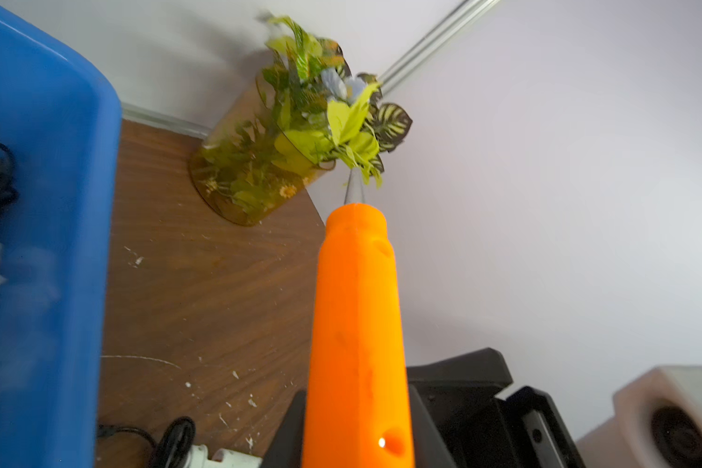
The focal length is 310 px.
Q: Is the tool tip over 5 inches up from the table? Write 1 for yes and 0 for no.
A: 1
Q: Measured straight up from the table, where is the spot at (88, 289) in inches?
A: 5.0
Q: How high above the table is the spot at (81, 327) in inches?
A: 5.0
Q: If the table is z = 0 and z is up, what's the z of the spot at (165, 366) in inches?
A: 0.0
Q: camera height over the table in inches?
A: 12.3
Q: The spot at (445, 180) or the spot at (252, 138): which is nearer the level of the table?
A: spot at (252, 138)
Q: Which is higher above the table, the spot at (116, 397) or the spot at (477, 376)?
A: spot at (477, 376)
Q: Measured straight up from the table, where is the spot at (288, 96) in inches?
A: 7.1
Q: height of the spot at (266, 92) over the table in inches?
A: 6.1
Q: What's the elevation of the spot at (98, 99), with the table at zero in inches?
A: 4.6
